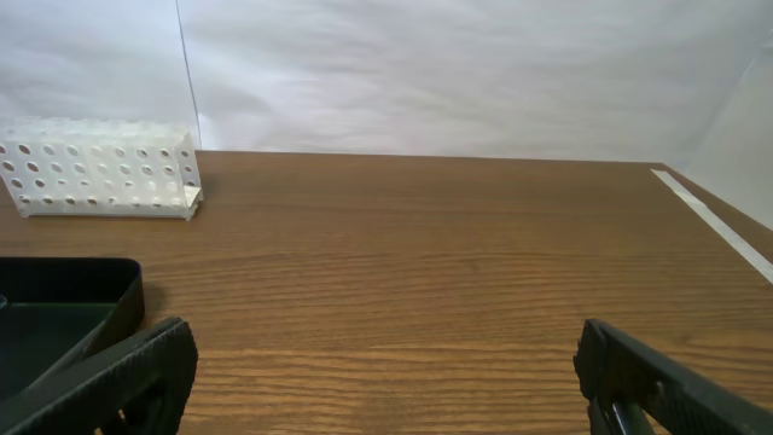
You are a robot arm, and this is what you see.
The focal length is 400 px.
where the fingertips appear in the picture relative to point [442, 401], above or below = above
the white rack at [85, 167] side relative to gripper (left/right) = left
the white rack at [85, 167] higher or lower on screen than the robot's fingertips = higher
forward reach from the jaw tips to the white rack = 27.9 cm
